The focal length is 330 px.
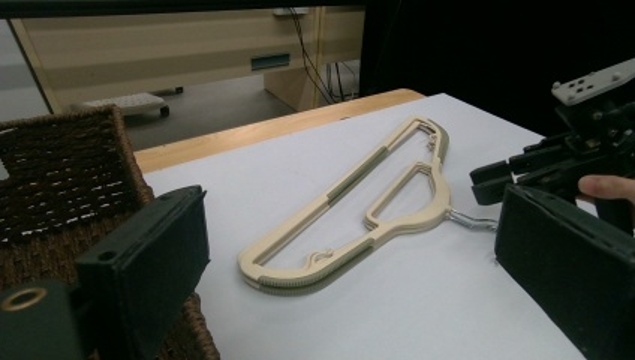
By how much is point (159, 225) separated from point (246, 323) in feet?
0.716

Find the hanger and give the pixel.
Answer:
(352, 176)

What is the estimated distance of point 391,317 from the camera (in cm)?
27.6

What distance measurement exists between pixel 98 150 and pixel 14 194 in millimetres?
76

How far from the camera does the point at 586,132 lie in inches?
11.19

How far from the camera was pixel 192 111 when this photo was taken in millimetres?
1896

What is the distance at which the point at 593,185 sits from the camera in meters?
0.266

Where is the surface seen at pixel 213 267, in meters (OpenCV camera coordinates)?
(-0.098, 0.082, 0.304)

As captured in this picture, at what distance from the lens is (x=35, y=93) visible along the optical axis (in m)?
1.098

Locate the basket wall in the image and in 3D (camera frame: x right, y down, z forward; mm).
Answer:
[60,171], at (-239, -8, 300)

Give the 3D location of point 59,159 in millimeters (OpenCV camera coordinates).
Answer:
(-237, -18, 295)

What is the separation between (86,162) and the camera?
0.308 metres

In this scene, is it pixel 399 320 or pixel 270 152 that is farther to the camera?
pixel 270 152

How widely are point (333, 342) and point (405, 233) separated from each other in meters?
0.150

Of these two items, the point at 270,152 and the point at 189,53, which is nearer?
the point at 270,152

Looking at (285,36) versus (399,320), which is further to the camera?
(285,36)

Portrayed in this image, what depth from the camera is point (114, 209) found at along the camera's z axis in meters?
0.345

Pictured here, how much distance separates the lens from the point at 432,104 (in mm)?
658

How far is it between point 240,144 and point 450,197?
321 millimetres
